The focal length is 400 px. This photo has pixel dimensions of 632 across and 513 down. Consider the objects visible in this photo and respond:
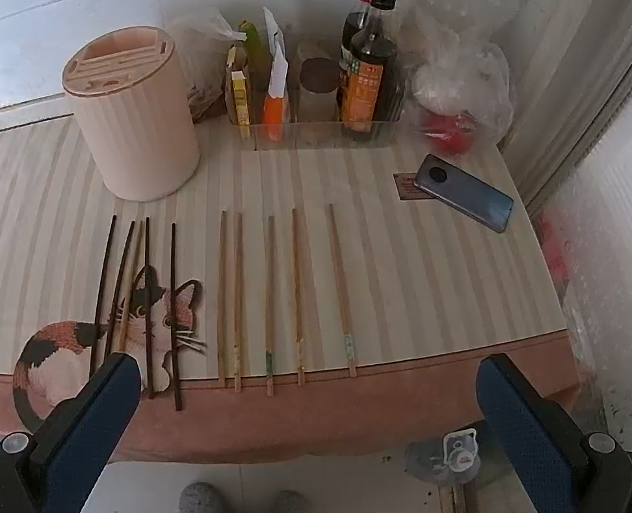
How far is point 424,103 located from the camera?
1.687ft

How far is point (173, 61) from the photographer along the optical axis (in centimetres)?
39.0

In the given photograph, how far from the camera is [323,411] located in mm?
421

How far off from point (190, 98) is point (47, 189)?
0.898 feet

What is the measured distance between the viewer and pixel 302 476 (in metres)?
1.02

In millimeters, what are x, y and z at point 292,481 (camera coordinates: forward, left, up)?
(1010, 66, -640)

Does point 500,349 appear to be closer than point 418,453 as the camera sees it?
Yes

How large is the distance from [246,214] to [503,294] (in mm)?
363

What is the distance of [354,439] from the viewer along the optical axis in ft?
1.39

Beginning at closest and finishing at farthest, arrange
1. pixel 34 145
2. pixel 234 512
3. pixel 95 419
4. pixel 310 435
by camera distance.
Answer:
pixel 95 419, pixel 310 435, pixel 34 145, pixel 234 512

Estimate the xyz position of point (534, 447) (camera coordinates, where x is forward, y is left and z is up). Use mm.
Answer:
(77, -51, -45)

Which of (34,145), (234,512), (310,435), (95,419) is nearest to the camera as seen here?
(95,419)

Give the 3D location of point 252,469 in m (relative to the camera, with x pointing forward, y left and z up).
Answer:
(1.015, 0.177, -0.605)

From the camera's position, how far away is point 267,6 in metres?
0.49

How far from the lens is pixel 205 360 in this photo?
17.02 inches

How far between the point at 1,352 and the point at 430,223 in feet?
2.02

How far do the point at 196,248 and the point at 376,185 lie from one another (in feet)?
0.86

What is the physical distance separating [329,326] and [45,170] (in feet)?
1.66

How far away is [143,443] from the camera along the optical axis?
38.6 cm

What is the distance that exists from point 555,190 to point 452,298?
13.73 inches

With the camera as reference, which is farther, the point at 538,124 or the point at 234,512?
the point at 234,512

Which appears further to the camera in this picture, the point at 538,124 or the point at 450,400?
the point at 538,124

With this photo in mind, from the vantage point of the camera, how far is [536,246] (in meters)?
0.54
